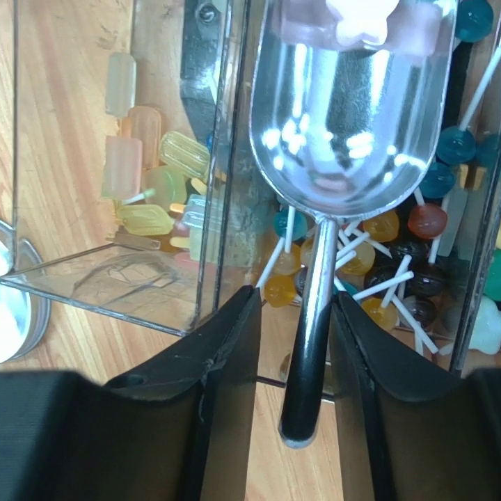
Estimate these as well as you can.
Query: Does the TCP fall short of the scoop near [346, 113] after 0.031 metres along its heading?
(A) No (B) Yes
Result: (A)
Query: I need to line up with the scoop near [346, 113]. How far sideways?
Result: 0.013 metres to the right
